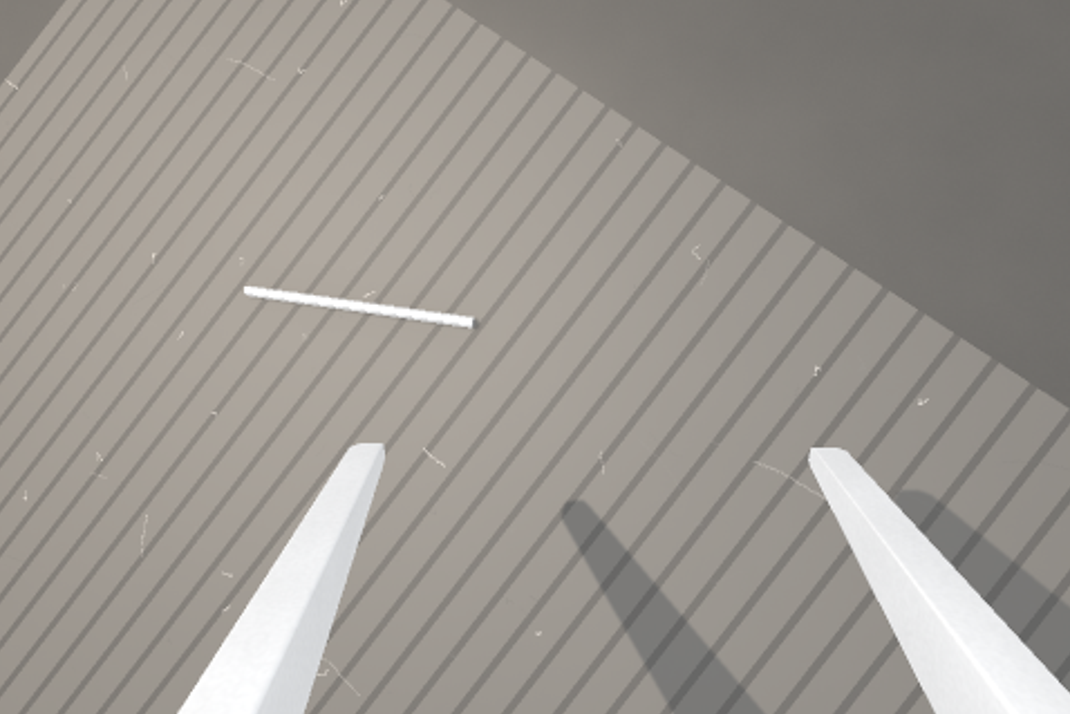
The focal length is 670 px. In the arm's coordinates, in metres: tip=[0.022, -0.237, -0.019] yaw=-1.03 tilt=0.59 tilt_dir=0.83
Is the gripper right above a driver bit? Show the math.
Driver bit: at (361, 307)
Spot straight below the gripper: (618, 442)
Gap right in the picture ≈ -0.073 m
Gap up in the picture ≈ 0.038 m
Picture right, in the arm's axes = (cos(yaw), sin(yaw)) = (cos(-1.03), sin(-1.03)) = (0.515, -0.857)
Picture up, in the arm's axes = (-sin(yaw), cos(yaw)) = (0.857, 0.515)
Move = gap right × picture right + gap up × picture up = -0.073 × (0.515, -0.857) + 0.038 × (0.857, 0.515) = (-0.005, 0.082) m
New position = tip + move = (0.022, -0.237) + (-0.005, 0.082) = (0.017, -0.155) m
Distance to move = √((-0.005)² + 0.082²) = 0.082 m
Lined up (within 0.02 m)? 0.082 ≥ 0.02, so no
